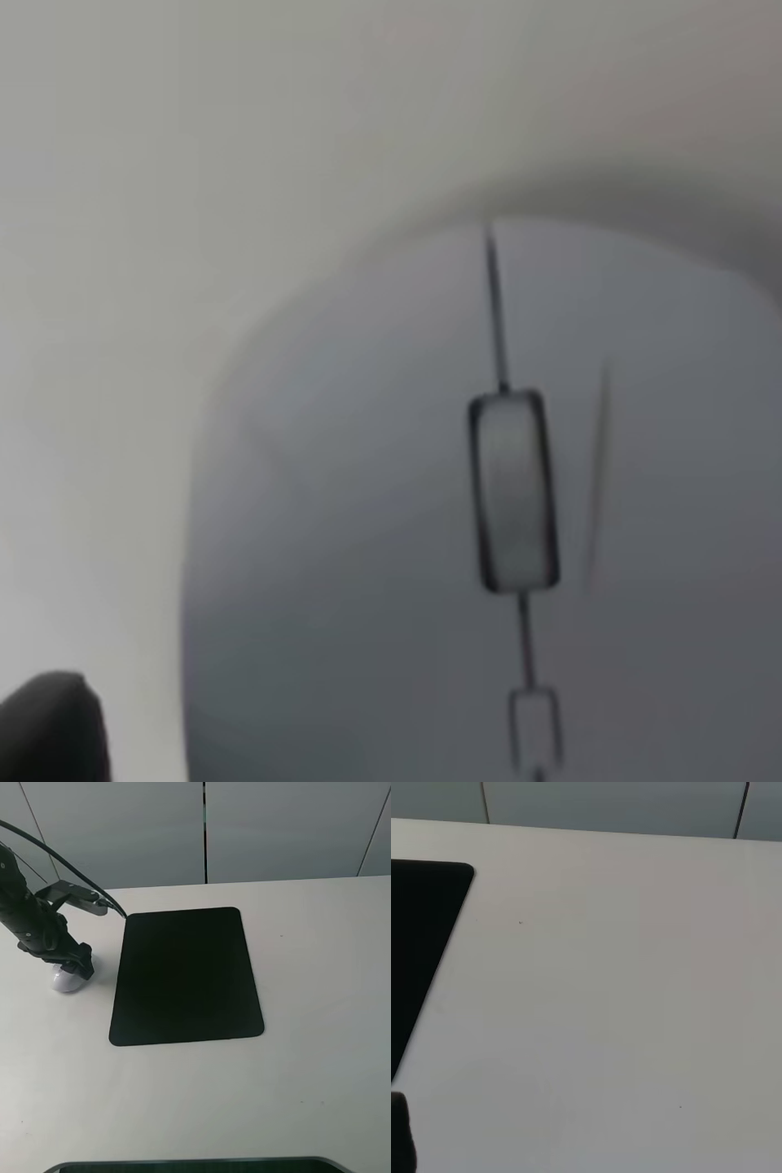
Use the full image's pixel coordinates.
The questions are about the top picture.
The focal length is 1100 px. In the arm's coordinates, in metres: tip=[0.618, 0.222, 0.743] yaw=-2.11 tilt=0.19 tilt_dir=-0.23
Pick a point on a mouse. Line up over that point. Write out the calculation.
Mouse: at (528, 586)
Spot straight below the gripper: (533, 705)
Gap right in the picture ≈ -0.001 m
Gap up in the picture ≈ 0.019 m
Picture right, in the arm's axes = (cos(yaw), sin(yaw)) = (cos(-2.11), sin(-2.11)) = (-0.513, -0.858)
Picture up, in the arm's axes = (-sin(yaw), cos(yaw)) = (0.858, -0.513)
Move = gap right × picture right + gap up × picture up = -0.001 × (-0.513, -0.858) + 0.019 × (0.858, -0.513) = (0.017, -0.009) m
Goal = tip + move = (0.618, 0.222) + (0.017, -0.009) = (0.635, 0.213) m
Length of the move = √(0.017² + (-0.009)²) = 0.019 m
Already lined up (within 0.02 m)? 0.019 < 0.02, so yes
